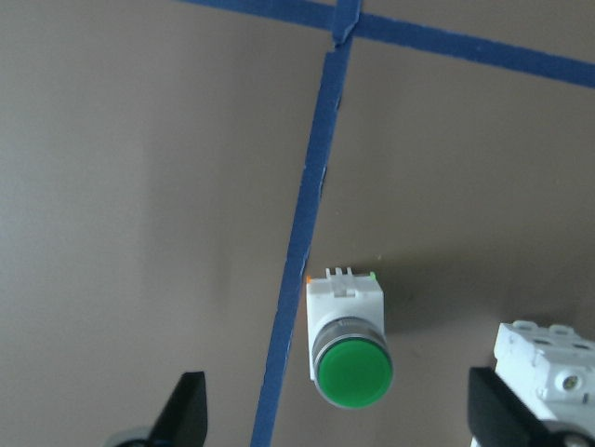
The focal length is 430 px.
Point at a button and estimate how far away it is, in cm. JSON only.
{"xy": [348, 336], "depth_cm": 14.2}
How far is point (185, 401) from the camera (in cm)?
12.3
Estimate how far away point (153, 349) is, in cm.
20.7
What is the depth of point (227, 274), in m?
0.200
